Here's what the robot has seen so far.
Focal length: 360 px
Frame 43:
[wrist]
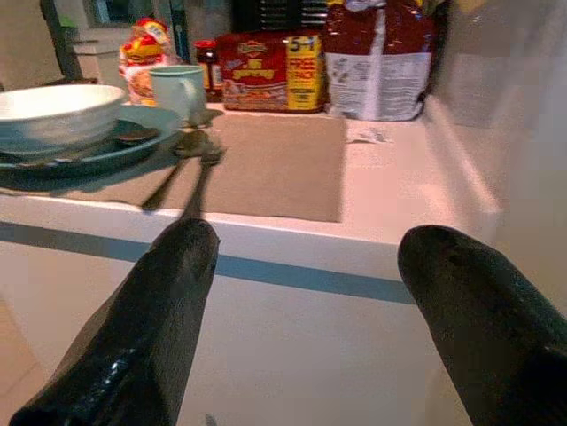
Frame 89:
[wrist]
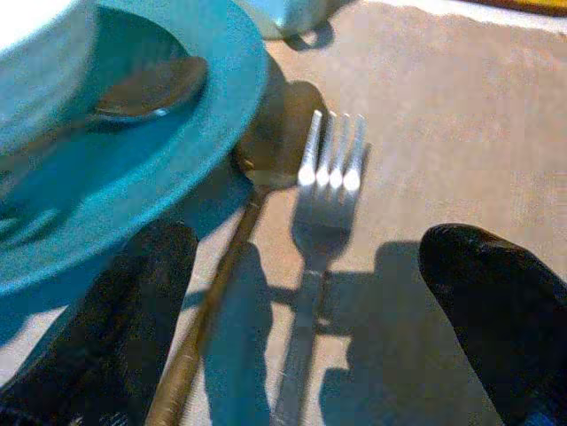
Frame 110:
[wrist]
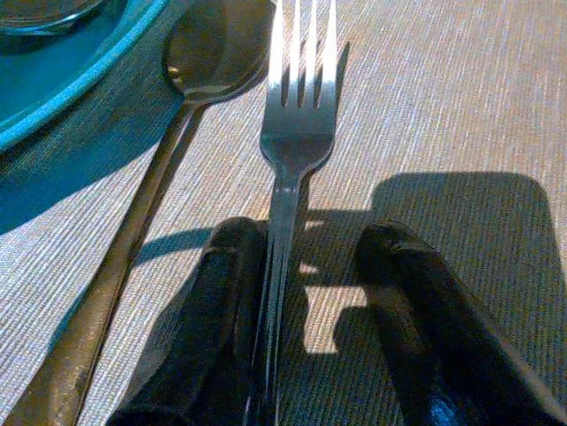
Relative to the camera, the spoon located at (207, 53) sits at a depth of 13.1 cm.
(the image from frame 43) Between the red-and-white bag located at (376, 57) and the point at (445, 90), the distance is 11.4 cm.
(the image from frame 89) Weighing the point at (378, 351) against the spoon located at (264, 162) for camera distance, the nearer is the point at (378, 351).
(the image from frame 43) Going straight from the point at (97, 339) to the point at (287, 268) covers 25.5 cm.
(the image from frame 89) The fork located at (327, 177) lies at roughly 15.4 cm from the camera.
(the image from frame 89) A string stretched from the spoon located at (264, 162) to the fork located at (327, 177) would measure 2.7 cm.
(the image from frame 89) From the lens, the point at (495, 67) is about 20.9 cm away.
